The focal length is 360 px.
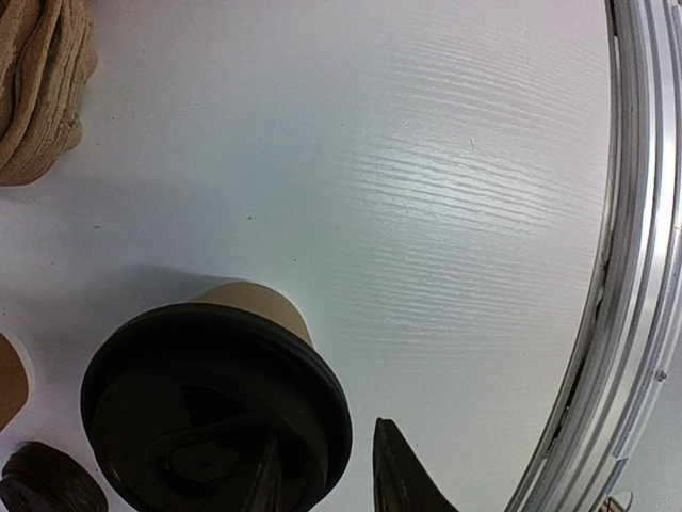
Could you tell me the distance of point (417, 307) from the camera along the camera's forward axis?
196 mm

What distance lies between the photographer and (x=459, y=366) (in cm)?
20.3

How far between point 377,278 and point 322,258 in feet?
0.103

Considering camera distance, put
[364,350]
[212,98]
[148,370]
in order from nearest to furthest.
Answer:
[148,370], [212,98], [364,350]

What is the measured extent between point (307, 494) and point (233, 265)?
0.123 meters

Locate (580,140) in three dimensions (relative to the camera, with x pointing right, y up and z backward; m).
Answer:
(0.162, 0.071, -0.190)

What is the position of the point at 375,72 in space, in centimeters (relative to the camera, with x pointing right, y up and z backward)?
(2.4, 9.5, -17.7)

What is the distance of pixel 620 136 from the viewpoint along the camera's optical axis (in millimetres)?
194

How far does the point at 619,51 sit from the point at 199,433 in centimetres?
33.8

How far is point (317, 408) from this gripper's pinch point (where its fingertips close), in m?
0.010

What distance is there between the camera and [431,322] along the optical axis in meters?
0.198

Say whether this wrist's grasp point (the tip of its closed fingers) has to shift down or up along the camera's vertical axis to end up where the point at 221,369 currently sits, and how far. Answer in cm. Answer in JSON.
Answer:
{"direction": "up", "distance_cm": 2.3}

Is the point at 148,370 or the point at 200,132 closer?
the point at 148,370

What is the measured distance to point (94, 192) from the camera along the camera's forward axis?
175 mm

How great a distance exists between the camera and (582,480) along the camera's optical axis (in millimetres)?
219

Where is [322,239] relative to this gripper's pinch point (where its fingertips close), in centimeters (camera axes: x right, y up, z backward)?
(-0.4, 5.8, -9.4)

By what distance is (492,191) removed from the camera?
19.0cm

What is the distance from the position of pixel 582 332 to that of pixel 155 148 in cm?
29.8

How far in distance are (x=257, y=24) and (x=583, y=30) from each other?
0.721ft

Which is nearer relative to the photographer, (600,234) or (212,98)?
(212,98)

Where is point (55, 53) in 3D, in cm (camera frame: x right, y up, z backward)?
(-11.4, 8.1, -10.5)

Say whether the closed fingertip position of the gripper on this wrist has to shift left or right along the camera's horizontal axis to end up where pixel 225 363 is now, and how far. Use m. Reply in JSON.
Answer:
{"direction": "left", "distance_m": 0.026}

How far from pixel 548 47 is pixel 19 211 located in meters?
0.355

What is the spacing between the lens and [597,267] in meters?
0.205

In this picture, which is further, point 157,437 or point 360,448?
point 360,448

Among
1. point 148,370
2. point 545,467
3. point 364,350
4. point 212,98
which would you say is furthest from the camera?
point 545,467

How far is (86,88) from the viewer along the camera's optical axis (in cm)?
16.6
